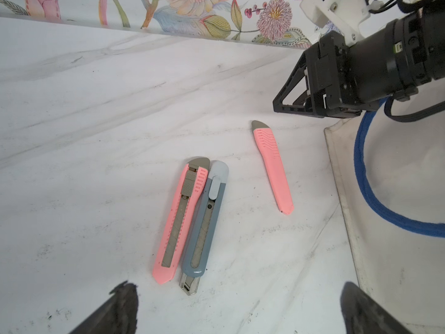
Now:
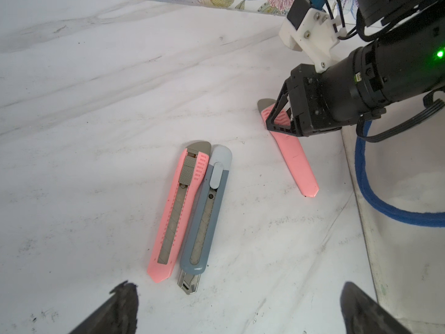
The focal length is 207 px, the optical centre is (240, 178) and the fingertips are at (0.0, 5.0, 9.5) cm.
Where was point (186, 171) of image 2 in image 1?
[187, 184]
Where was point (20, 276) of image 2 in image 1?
[38, 277]
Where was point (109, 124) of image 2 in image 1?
[119, 142]
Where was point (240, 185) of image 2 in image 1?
[235, 196]
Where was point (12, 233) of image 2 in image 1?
[31, 239]
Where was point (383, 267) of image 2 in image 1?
[367, 272]
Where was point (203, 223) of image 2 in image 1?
[203, 230]
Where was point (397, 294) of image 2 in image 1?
[382, 297]
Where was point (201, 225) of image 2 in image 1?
[201, 232]
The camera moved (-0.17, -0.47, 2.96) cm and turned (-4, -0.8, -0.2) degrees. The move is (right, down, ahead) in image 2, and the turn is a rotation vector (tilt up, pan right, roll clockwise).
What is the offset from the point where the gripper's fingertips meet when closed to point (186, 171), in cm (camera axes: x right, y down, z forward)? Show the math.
Match in image 1: (187, 184)
Lens distortion: small
Without the rotation = (187, 184) rotated by (4, 0.8, 0.2) degrees = (190, 169)
Shift in x = 190 - 186 = 4 px, too small to triangulate
Depth by eye ≈ 24.4 cm
Right of the camera = (x - centre x) · depth / focal length = (186 - 240) · 24.4 / 207 = -6.4 cm
Down from the camera = (y - centre y) · depth / focal length = (171 - 178) · 24.4 / 207 = -0.8 cm
Offset = (right, down, depth) - fingertips = (-6.4, -0.8, 24.4) - (0.0, 5.0, 9.5) = (-6.4, -5.8, 14.9) cm
Between the fingers? no
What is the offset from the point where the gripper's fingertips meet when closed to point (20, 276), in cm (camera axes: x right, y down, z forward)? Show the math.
Match in image 1: (38, 277)
Lens distortion: small
Without the rotation = (38, 277) rotated by (4, 0.8, 0.2) degrees = (49, 258)
Shift in x = 49 - 20 = 29 px
Pixels from centre = 49 - 240 = -191 px
Depth = (focal length · move right - pixels from centre · move ahead) / shift = (207 · (-0.17) - (-191) · 2.96) / 29 = (-35.19 - (-565.36)) / 29 = 530.17 / 29 = 18.3 cm
Right of the camera ≈ -19.5 cm
Down from the camera ≈ 8.1 cm
Offset = (right, down, depth) - fingertips = (-19.5, 8.1, 18.3) - (0.0, 5.0, 9.5) = (-19.5, 3.1, 8.8) cm
Between the fingers? no
